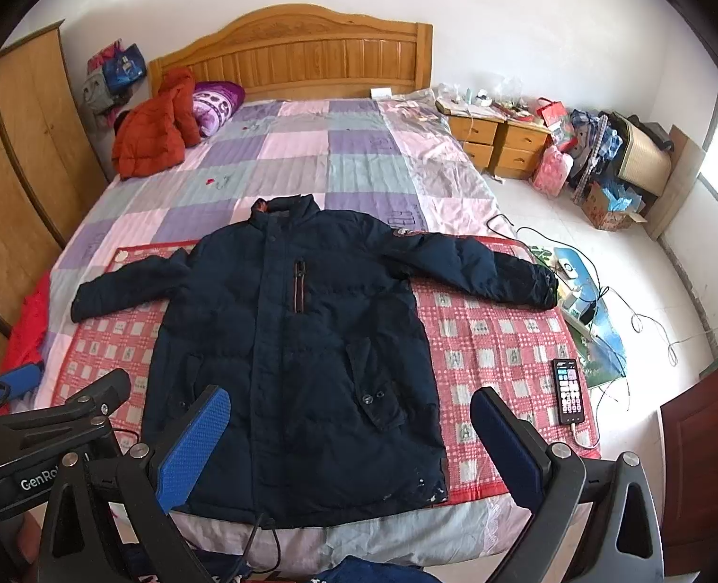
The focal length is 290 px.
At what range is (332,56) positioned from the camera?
1.503 meters

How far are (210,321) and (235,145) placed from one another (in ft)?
3.705

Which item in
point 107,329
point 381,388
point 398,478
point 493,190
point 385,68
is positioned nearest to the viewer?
point 398,478

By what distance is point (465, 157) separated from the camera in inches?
49.07

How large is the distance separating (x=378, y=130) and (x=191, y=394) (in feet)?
4.758

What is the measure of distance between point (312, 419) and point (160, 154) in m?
1.551

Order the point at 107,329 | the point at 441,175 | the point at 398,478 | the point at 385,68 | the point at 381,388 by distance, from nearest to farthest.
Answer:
the point at 398,478 < the point at 381,388 < the point at 107,329 < the point at 441,175 < the point at 385,68

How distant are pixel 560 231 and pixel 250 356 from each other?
6.895 feet

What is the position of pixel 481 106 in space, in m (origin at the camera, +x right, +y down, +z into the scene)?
(0.905, -1.370, 1.691)

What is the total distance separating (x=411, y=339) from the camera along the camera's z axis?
55.5 centimetres

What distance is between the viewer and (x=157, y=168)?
1.186m

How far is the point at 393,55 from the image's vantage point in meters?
1.506

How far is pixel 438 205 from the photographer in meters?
0.983

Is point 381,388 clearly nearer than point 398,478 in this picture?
No

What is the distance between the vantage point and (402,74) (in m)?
1.627

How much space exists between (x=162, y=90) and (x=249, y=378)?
83.49 inches

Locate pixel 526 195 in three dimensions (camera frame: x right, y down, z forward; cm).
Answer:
(130.7, -75.7, 192.3)

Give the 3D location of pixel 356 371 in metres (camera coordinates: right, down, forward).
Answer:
(-0.004, 0.144, 0.511)

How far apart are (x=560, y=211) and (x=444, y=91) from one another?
1291 millimetres

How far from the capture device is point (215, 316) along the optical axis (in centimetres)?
63.5

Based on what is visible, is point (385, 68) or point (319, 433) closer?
point (319, 433)

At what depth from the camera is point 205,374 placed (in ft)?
1.791

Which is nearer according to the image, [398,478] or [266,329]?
[398,478]
